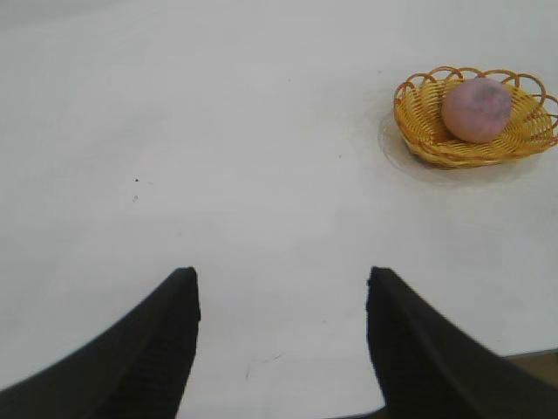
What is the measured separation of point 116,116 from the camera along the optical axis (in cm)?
48.1

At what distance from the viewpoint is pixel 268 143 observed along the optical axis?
46.3 centimetres

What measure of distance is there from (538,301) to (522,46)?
1.148 ft

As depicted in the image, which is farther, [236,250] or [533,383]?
[236,250]

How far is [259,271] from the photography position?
379mm

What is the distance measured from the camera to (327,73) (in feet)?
1.740

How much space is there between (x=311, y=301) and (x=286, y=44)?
337 millimetres

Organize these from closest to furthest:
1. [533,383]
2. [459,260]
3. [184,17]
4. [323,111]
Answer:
1. [533,383]
2. [459,260]
3. [323,111]
4. [184,17]

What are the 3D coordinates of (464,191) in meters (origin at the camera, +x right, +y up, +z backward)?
(0.173, 0.006, -0.436)

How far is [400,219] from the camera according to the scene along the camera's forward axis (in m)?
0.415

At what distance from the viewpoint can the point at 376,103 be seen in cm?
50.3

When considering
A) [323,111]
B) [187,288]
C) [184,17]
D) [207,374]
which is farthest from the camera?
[184,17]

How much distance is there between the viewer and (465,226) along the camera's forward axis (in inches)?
16.25

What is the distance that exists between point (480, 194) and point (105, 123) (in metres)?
0.386

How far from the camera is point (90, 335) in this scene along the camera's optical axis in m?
0.346

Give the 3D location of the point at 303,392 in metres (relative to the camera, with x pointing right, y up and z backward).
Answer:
(0.014, -0.140, -0.326)

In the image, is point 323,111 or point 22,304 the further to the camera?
point 323,111

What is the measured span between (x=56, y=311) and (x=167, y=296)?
0.305 metres

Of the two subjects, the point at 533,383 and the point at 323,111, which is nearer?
the point at 533,383

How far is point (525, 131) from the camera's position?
0.455 meters

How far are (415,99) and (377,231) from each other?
0.492 ft

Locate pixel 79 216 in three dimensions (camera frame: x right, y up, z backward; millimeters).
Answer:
(-184, -17, -407)

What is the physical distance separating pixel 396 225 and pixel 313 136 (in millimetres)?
129
